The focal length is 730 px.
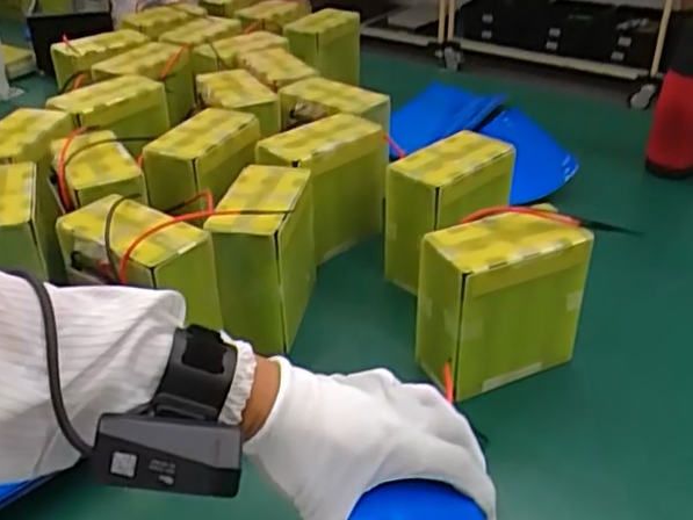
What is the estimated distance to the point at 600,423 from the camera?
632 millimetres

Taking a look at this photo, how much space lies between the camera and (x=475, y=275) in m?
0.615

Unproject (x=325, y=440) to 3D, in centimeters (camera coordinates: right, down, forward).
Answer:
(-1.1, 9.7, 39.4)

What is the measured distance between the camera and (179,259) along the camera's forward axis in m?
0.642

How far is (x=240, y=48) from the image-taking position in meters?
1.171

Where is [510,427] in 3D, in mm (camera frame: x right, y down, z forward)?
(144, 147, 641)

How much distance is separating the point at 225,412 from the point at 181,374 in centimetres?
3.1

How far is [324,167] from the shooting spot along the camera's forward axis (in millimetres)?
824

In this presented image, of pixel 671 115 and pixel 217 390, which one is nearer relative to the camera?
pixel 217 390

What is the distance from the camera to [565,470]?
1.953 feet

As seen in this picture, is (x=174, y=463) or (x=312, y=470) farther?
(x=312, y=470)

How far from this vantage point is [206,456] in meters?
0.347

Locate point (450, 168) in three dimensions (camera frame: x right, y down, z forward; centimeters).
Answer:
(11.0, -9.6, 77.1)

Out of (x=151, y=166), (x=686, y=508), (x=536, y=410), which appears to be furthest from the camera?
(x=151, y=166)

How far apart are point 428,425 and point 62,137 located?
23.93 inches

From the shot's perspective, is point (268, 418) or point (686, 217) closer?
point (268, 418)

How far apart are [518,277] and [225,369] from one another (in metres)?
0.332

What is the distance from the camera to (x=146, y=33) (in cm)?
121.6

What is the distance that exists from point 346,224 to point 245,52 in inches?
16.29

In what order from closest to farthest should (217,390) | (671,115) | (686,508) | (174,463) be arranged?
(174,463), (217,390), (686,508), (671,115)

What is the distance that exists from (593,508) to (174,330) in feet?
1.202

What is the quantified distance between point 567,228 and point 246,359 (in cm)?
37.7

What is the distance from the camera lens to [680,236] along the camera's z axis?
3.309 feet
